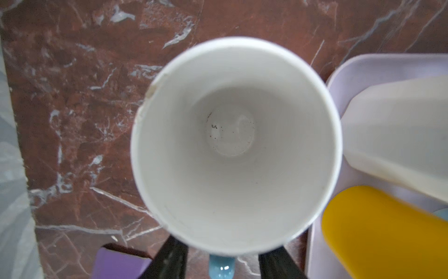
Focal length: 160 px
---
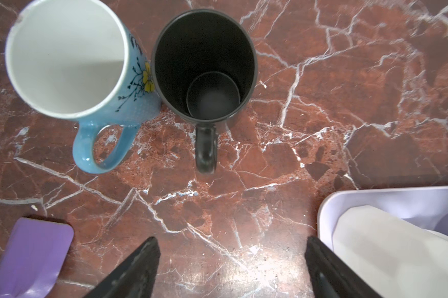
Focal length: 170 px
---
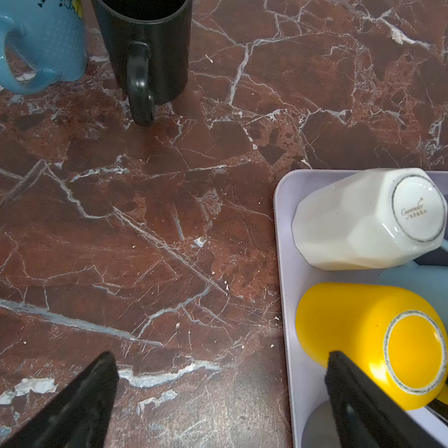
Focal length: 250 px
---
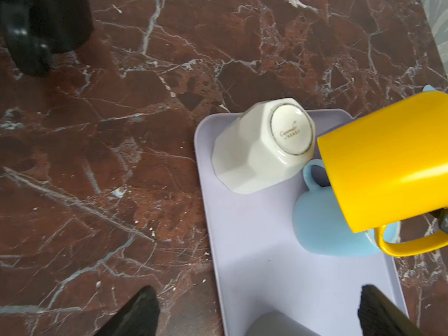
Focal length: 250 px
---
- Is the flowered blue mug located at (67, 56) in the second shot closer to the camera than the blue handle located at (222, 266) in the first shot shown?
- no
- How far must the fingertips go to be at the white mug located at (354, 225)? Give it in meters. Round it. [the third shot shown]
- 0.15 metres
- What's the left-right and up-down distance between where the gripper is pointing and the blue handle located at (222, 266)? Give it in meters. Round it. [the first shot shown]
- right: 0.00 metres, then down: 0.01 metres
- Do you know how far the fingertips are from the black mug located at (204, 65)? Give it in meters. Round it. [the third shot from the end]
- 0.18 metres
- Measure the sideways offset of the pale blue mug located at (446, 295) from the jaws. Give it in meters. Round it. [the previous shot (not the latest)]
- right: 0.20 metres
